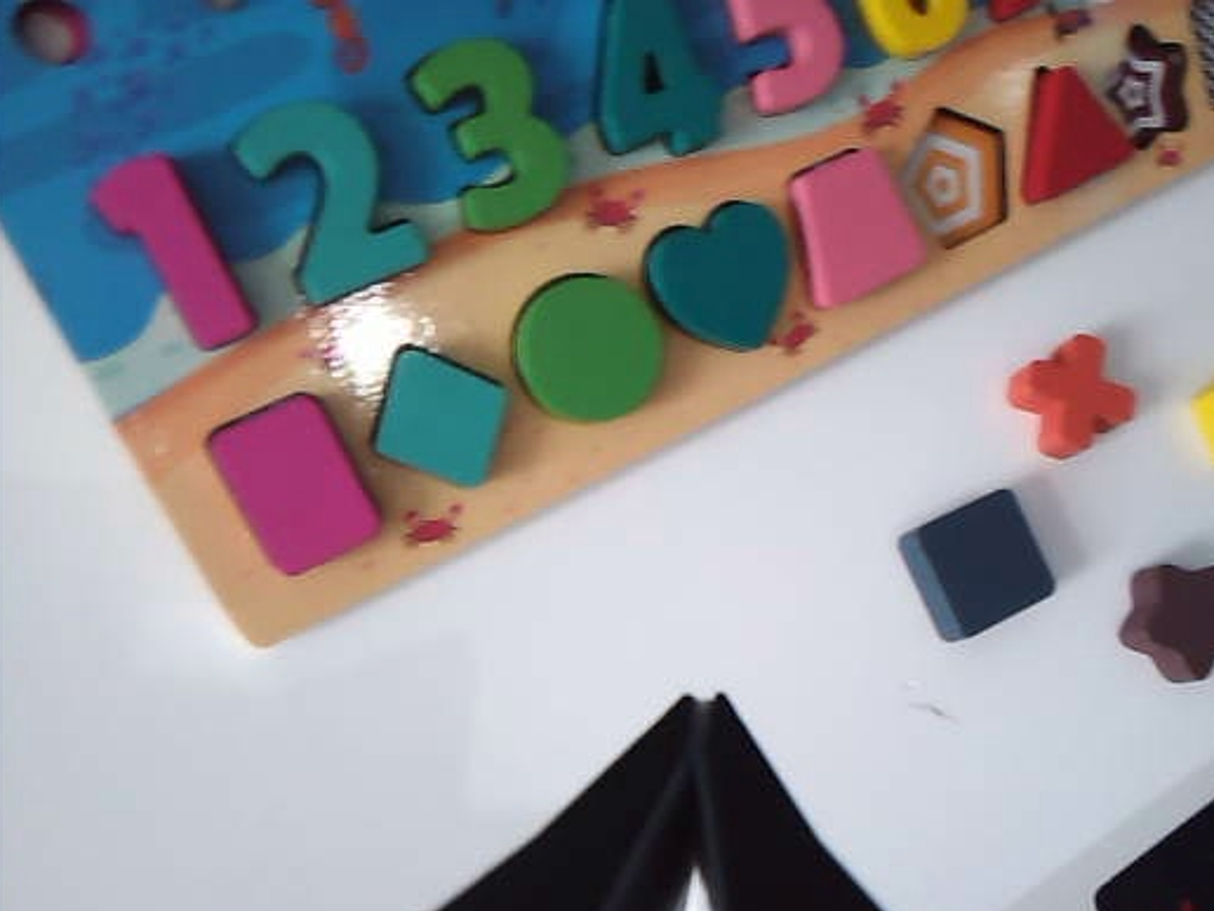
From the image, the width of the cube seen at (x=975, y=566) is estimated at 1.4 in.
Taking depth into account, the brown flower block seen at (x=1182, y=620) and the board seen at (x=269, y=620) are 9.1 in apart.
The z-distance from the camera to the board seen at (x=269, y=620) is 9.2 in.
